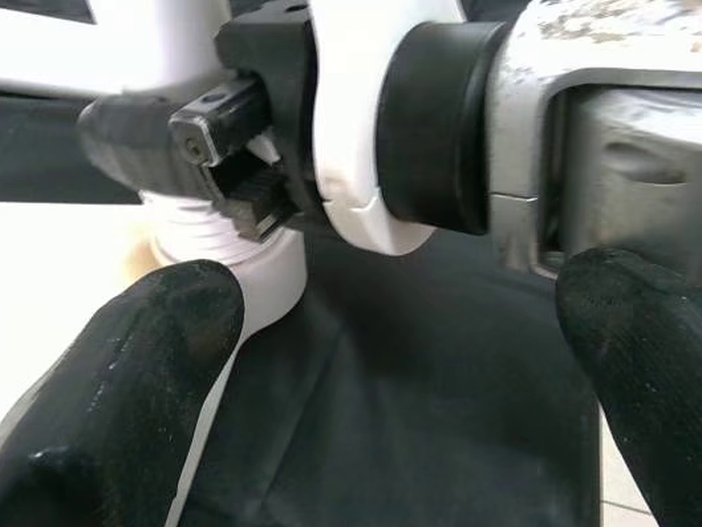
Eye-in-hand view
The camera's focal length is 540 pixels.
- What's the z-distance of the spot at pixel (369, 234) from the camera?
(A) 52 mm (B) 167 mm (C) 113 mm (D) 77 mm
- (C) 113 mm
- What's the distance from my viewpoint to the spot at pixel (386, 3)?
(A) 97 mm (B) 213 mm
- (A) 97 mm
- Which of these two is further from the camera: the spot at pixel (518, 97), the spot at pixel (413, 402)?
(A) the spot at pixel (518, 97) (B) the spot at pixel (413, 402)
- (B) the spot at pixel (413, 402)
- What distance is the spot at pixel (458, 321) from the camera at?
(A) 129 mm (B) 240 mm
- (B) 240 mm
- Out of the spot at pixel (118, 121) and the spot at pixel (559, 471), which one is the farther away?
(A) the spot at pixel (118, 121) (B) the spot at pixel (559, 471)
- (B) the spot at pixel (559, 471)
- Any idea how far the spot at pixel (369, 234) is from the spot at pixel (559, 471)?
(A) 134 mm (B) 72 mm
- (A) 134 mm
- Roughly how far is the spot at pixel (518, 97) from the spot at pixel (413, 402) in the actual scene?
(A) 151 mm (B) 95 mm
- (A) 151 mm
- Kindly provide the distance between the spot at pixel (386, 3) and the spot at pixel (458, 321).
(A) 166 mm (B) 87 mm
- (A) 166 mm
